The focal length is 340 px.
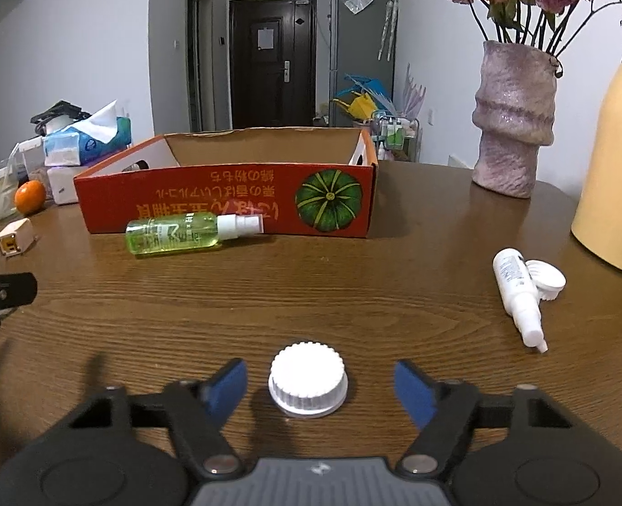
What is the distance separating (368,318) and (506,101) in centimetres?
40.0

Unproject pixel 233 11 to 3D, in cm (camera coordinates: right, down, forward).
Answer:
(-110.0, -340.1, 374.4)

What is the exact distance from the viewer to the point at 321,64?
4.157 metres

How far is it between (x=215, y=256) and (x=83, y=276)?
0.442 feet

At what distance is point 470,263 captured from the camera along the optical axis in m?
0.281

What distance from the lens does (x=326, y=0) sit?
11.962 feet

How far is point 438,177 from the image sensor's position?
20.31 inches

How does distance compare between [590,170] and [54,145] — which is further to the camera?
[54,145]

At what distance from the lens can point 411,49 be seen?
79.39 inches

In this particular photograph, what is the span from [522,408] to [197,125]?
158.20 inches

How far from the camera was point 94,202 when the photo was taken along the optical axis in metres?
0.323

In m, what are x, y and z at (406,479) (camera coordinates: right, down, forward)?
(0.017, 0.040, 0.048)

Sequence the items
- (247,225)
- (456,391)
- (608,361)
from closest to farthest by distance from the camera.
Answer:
(456,391), (608,361), (247,225)

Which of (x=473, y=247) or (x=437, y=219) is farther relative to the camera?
(x=437, y=219)

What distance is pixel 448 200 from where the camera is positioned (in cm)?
42.1

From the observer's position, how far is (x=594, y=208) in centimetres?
30.2

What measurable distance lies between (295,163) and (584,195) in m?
0.367

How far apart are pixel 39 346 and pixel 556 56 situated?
2.277ft

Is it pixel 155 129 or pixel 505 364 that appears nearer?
pixel 505 364

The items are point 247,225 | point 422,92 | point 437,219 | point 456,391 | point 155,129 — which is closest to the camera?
point 456,391

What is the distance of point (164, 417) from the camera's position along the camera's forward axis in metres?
0.076

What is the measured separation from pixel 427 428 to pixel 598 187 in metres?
0.409

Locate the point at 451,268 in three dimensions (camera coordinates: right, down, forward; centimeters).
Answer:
(12.1, 1.1, 27.5)
